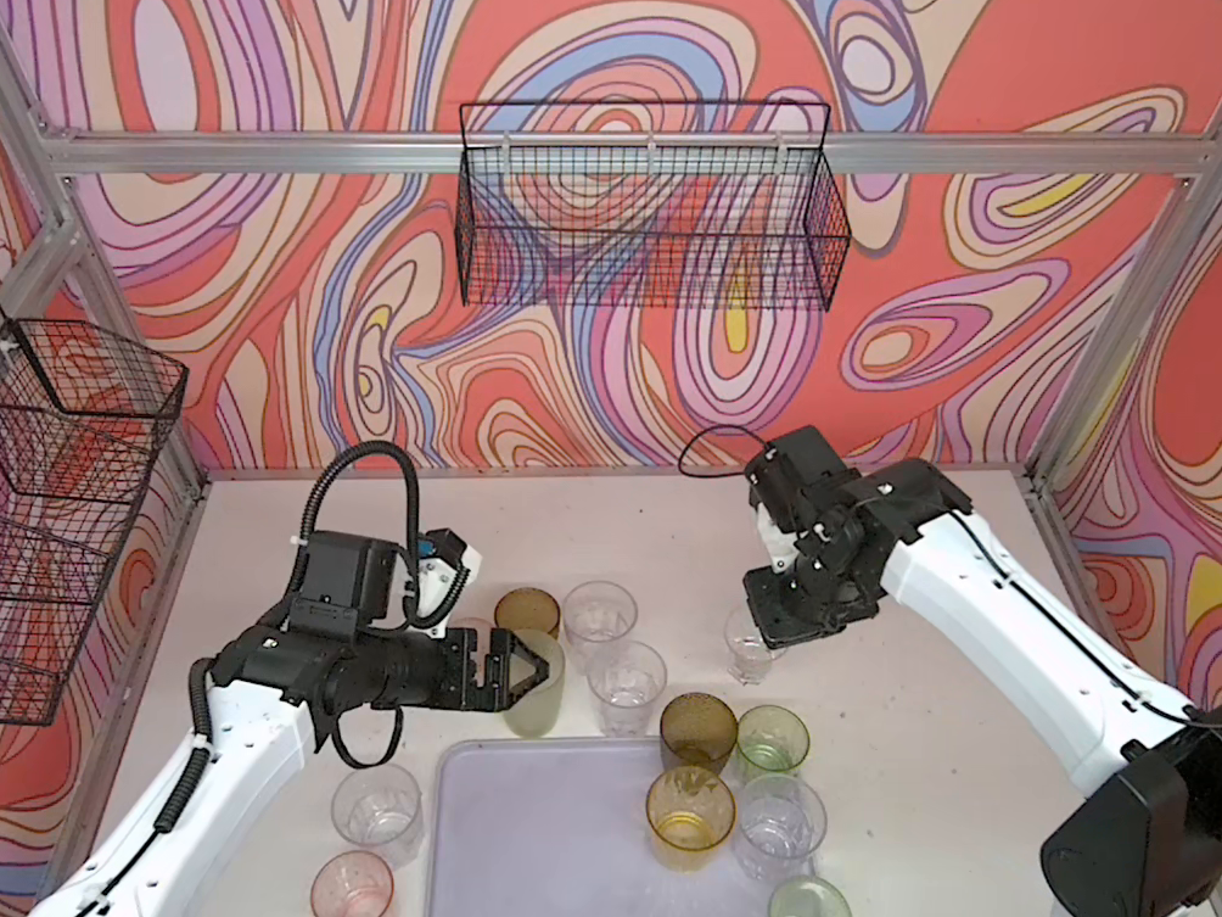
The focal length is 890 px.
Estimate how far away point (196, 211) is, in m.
0.975
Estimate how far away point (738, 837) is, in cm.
81.2
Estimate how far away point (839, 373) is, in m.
1.161
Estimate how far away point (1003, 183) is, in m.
0.961
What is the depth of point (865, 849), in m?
0.909
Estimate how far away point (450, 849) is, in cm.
89.8
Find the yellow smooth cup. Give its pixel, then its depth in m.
(689, 811), 0.916 m
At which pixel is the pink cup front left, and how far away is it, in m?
(353, 894), 0.860 m
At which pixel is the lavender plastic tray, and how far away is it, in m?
(548, 887), 0.870 m
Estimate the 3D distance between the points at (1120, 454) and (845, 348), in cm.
36.4
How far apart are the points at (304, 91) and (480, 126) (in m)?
0.175
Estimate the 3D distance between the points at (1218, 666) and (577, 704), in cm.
68.2
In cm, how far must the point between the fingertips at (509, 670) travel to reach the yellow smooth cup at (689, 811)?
26.2
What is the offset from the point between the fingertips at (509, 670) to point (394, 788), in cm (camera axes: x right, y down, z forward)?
-11.9, 12.5, 7.4
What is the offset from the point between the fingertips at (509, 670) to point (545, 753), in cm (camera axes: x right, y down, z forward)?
2.7, 10.8, 15.5
